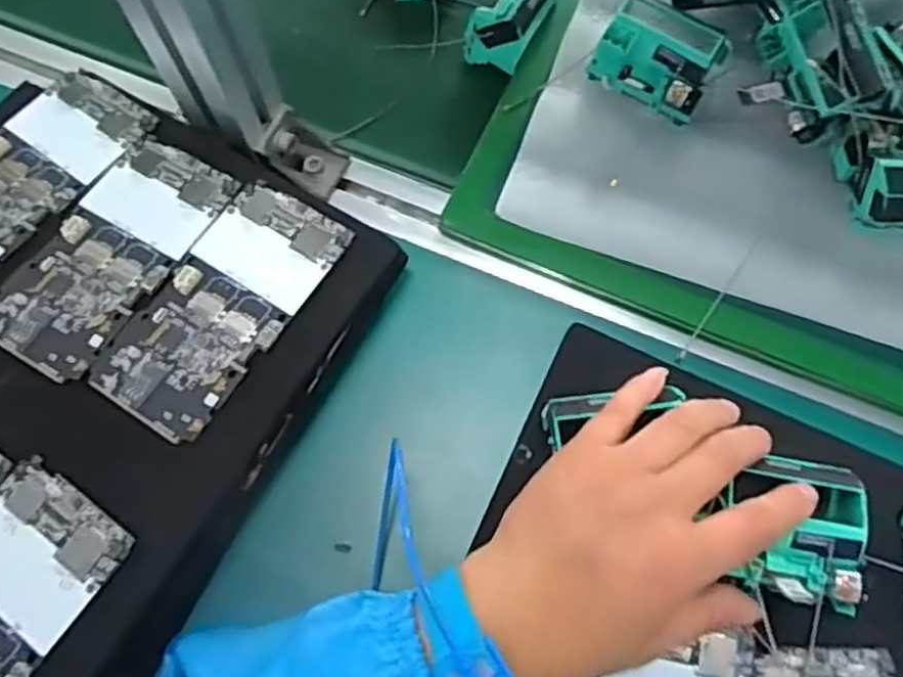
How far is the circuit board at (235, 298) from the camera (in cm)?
38.4
